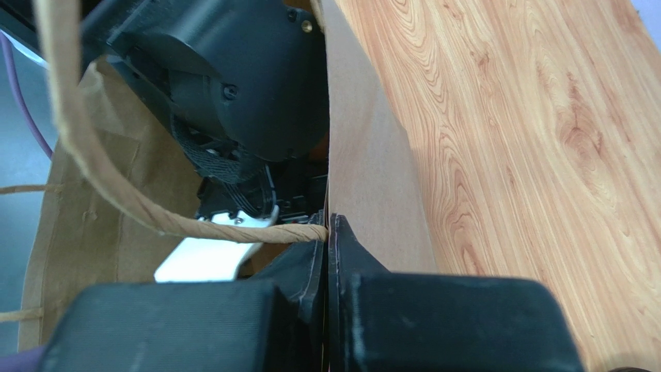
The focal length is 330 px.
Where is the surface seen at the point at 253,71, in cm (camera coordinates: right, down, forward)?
(-2.5, -3.9, 11.3)

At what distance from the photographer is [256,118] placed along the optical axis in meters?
0.122

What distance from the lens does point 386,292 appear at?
33 millimetres

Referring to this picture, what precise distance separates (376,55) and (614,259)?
1.363ft

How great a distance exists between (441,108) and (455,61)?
0.275 ft

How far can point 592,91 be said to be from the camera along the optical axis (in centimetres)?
46.8

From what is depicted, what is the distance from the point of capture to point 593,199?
0.424m

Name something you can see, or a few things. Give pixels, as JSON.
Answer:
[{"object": "twine handle", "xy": [116, 186]}]

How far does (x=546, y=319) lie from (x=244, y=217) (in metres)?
0.195

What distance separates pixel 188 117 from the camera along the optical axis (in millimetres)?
149

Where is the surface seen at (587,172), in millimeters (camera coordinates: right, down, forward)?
(345, -16, 435)

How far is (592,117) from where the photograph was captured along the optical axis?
456 millimetres

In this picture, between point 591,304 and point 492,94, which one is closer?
point 591,304

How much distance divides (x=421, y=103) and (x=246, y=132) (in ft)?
1.353

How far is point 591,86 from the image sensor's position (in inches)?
18.50

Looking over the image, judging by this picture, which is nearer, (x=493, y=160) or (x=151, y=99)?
(x=151, y=99)

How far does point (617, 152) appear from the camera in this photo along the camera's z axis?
0.439 meters

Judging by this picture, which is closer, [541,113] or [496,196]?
[496,196]
